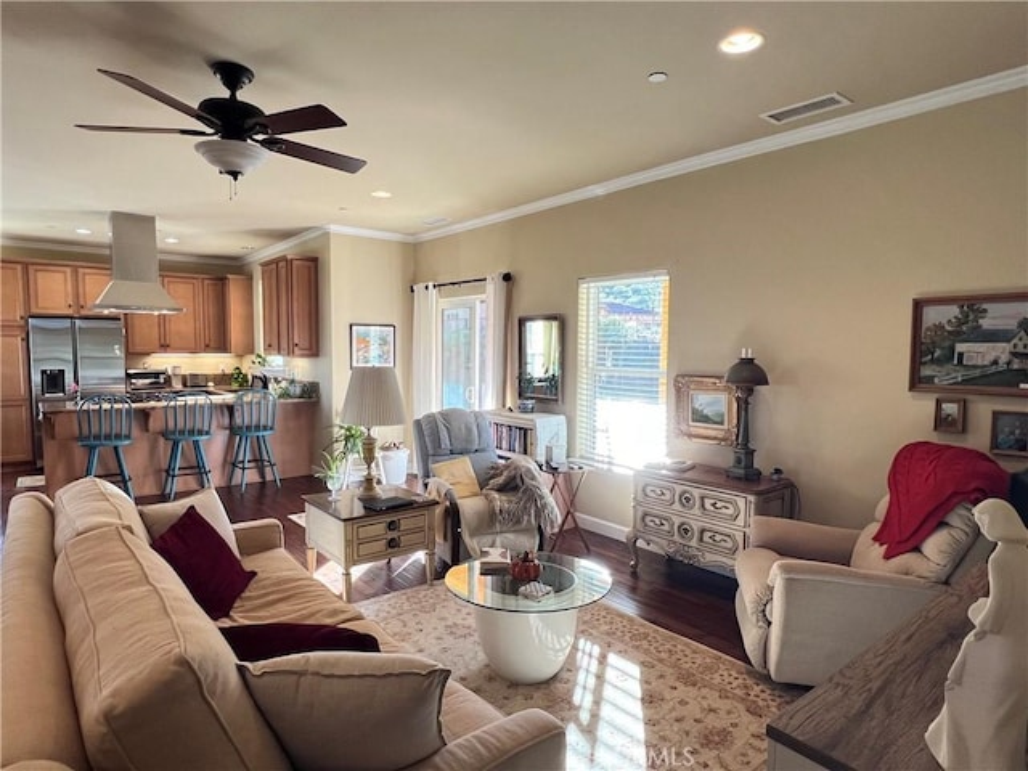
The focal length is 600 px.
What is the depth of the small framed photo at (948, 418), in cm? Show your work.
Edges: (949, 398), (949, 434)
Actual span ≈ 18.2 cm
Apparent span = 434 - 398 = 36 px
Depth = focal length × actual span / apparent span = 600 × 18.2 / 36 = 303.3 cm
